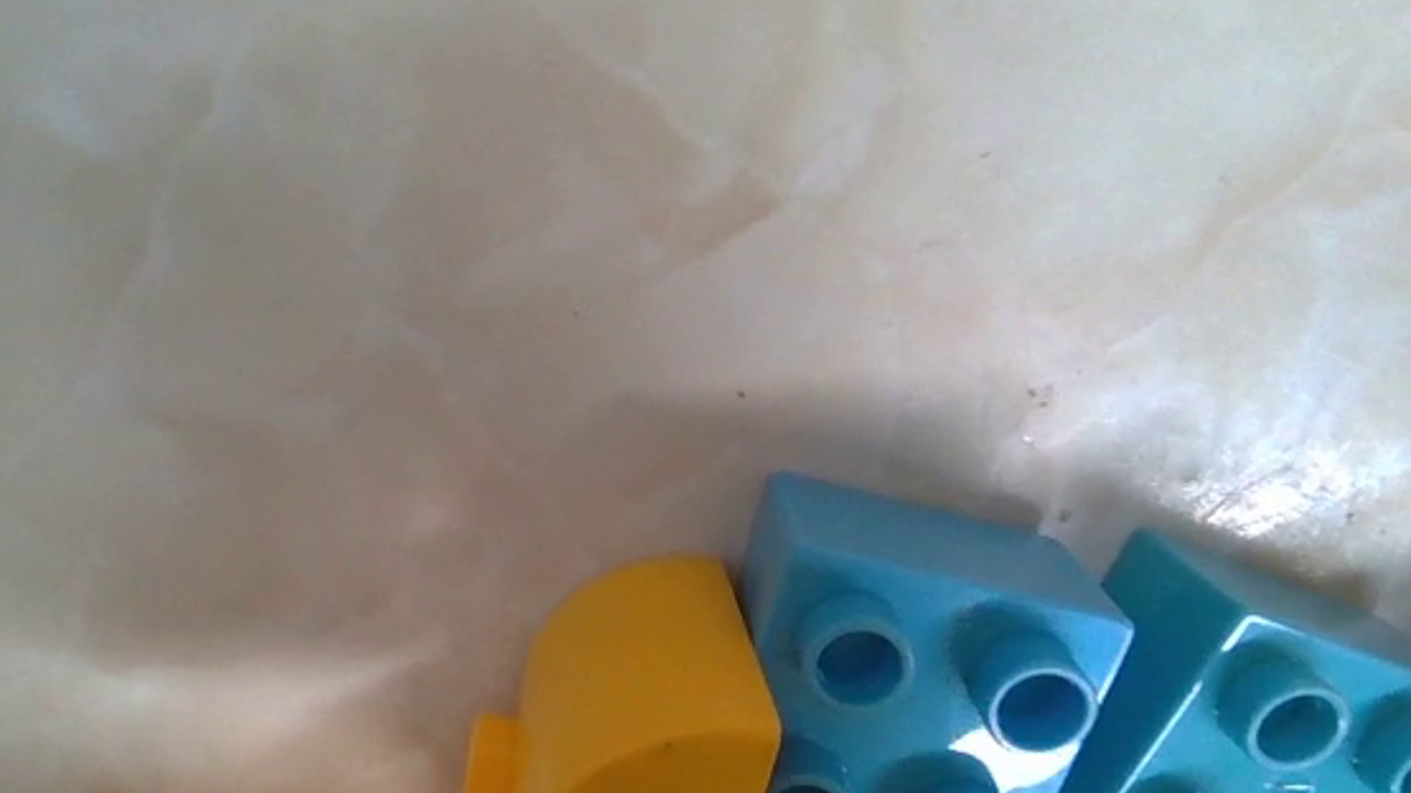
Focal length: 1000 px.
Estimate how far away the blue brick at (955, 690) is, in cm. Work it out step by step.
Actual size ≈ 3.1 cm
Edges: (754, 632), (1086, 728)
Apparent size = sqrt((1086 - 754)^2 + (728 - 632)^2) = 346 px
Distance = focal length * actual size / apparent size = 1000 * 3.1 / 346 = 9.0 cm
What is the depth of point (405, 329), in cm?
9.8
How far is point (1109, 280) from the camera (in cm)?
9.6
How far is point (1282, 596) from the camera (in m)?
0.10
